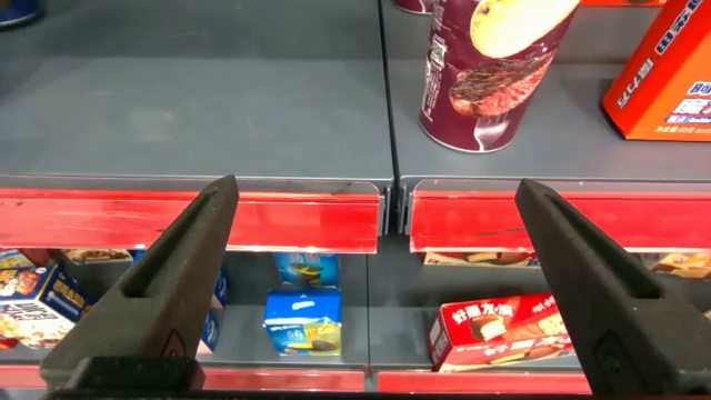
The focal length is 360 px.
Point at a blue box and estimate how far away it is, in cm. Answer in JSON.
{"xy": [302, 312], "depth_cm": 44.7}
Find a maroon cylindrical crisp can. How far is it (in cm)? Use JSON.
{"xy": [494, 37], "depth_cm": 17.5}
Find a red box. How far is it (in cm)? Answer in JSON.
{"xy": [502, 331], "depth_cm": 45.6}
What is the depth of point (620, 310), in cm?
7.5
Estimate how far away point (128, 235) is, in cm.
23.0
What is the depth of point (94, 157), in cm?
23.3
